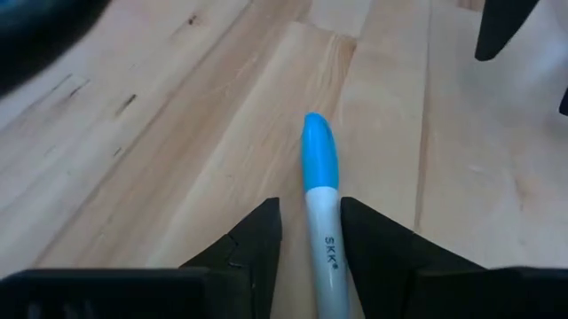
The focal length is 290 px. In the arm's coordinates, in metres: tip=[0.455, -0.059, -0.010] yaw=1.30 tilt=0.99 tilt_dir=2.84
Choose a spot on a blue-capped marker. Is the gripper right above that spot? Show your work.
Blue-capped marker: at (319, 190)
Spot straight below the gripper: (312, 212)
Gap right in the image ≈ 0.001 m
Gap up in the image ≈ 0.002 m
Image right, in the arm's axes = (cos(yaw), sin(yaw)) = (cos(1.30), sin(1.30)) = (0.267, 0.964)
Image up, in the arm's axes = (-sin(yaw), cos(yaw)) = (-0.964, 0.267)
Move = gap right × image right + gap up × image up = 0.001 × (0.267, 0.964) + 0.002 × (-0.964, 0.267) = (-0.002, 0.001) m
New position = tip + move = (0.455, -0.059) + (-0.002, 0.001) = (0.453, -0.058) m
Distance to move = √((-0.002)² + 0.001²) = 0.002 m
Lined up (within 0.02 m)? 0.002 < 0.02, so yes
